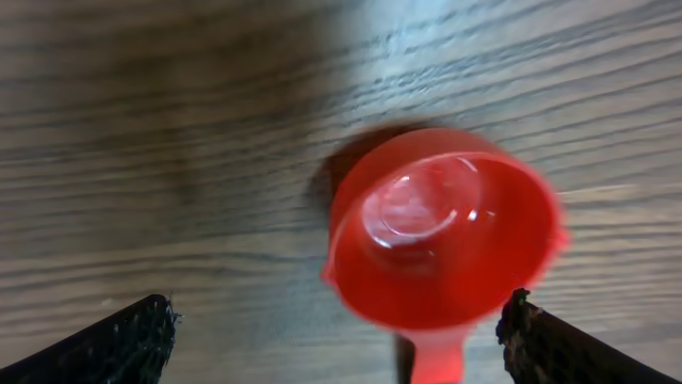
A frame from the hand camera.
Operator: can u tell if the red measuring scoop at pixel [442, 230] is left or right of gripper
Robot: Right
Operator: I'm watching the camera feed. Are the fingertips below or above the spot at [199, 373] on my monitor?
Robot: Above
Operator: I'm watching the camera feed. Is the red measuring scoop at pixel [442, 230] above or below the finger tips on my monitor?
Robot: Above
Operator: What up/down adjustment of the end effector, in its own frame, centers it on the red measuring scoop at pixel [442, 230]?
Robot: Up 5 millimeters
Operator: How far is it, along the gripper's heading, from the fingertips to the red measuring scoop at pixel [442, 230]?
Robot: 35 millimeters
